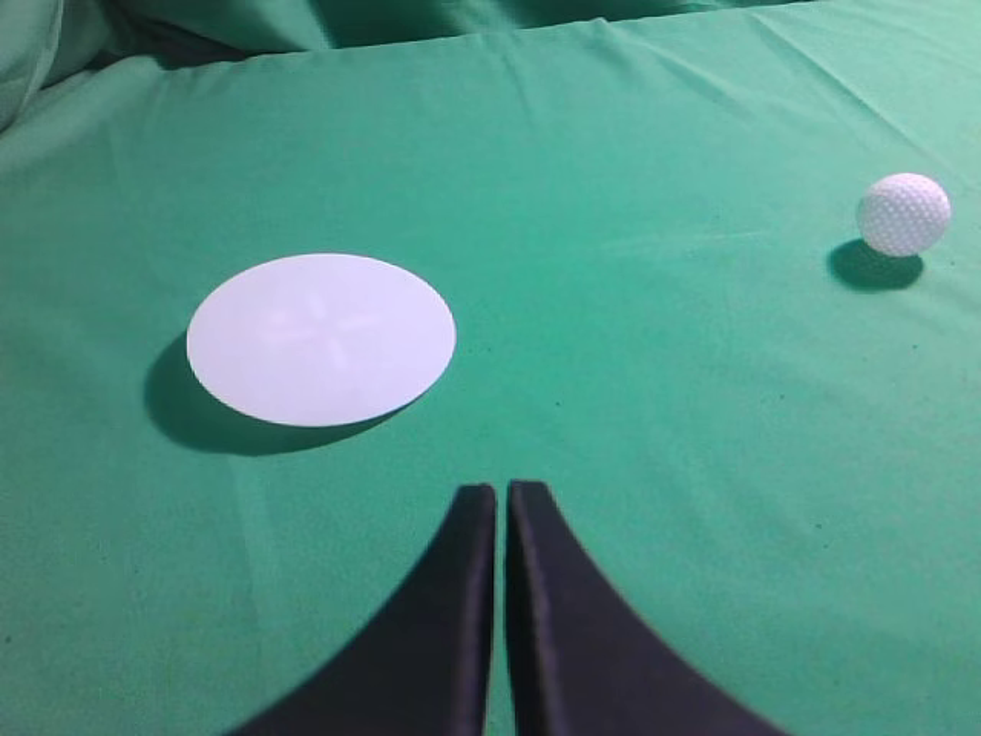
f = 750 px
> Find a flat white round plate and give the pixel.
(319, 339)
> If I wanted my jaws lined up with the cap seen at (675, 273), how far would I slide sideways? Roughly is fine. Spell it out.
Can't see any cap
